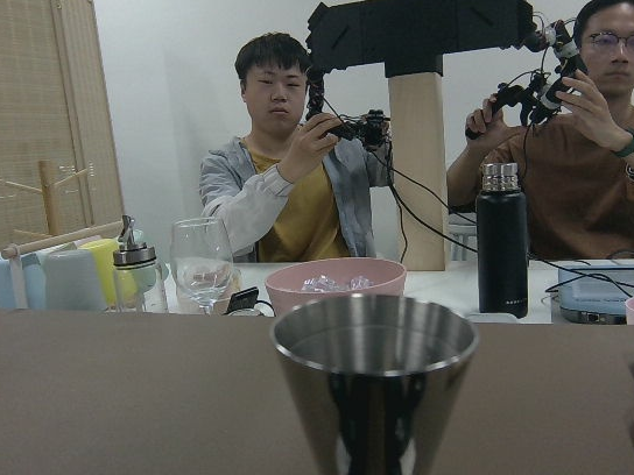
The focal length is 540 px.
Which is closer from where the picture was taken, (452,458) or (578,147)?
(452,458)

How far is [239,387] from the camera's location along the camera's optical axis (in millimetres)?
403

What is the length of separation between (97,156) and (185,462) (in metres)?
1.993

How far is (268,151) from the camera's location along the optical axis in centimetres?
141.4

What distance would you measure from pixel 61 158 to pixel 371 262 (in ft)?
4.708

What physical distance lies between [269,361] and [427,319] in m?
0.309

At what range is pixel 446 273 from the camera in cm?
108.0

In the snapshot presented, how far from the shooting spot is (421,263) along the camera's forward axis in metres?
1.102

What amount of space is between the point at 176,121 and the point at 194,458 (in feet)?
8.255

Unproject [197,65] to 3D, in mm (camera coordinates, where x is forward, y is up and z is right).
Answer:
(2568, 811, -562)

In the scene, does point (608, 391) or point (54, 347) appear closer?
point (608, 391)

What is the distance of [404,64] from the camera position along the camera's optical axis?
1.044m

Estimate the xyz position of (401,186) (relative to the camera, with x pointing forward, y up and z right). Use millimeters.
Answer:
(1085, 102, 170)

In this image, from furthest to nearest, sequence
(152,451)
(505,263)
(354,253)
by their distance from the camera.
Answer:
(354,253), (505,263), (152,451)

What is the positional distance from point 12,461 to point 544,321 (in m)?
0.669

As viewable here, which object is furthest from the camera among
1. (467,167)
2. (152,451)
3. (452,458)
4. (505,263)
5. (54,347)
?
(467,167)

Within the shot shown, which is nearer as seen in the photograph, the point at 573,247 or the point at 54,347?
the point at 54,347

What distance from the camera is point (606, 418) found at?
31.2cm

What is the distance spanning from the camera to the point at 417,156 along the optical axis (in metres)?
1.068

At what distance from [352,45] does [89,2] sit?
155.6 cm

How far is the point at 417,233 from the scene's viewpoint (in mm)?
1090

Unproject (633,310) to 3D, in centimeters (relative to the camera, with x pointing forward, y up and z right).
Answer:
(55.3, -7.5, 32.8)

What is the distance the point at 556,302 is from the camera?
845 mm
